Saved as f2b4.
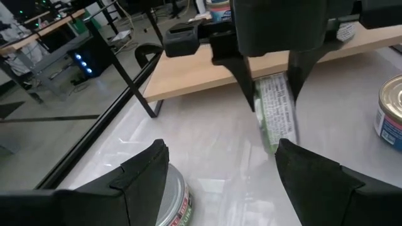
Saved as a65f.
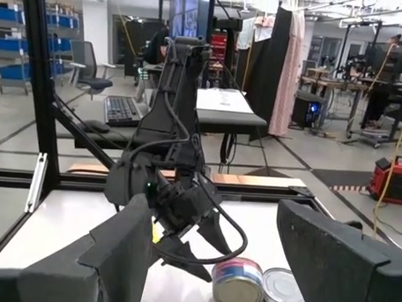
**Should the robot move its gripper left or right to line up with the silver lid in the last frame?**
Right.

